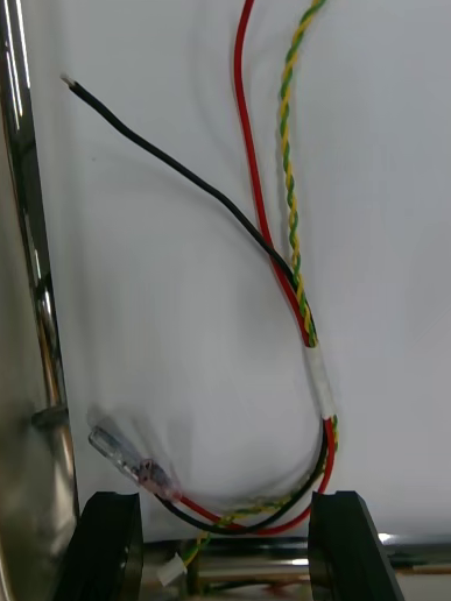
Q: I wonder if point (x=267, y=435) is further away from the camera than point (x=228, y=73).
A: yes
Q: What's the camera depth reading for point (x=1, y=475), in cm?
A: 11.9
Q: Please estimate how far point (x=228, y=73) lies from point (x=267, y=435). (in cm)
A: 10.3
